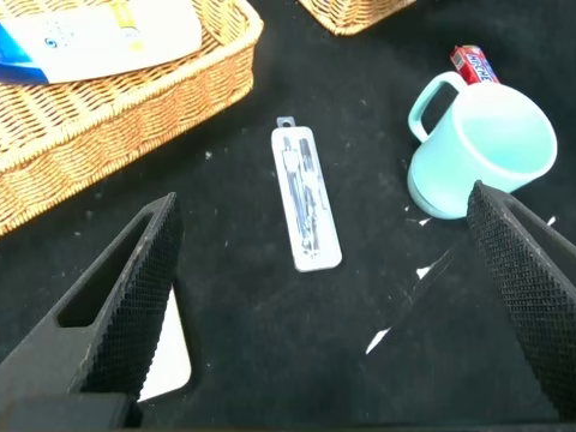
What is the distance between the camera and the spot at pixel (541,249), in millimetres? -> 95 mm
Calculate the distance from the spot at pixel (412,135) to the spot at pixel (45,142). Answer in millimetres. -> 302 mm
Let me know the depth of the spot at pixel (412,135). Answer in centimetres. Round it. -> 37 cm
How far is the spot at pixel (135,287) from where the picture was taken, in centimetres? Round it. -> 8 cm
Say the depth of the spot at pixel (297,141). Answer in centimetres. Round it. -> 34 cm
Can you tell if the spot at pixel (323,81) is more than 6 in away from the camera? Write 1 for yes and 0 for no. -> 1
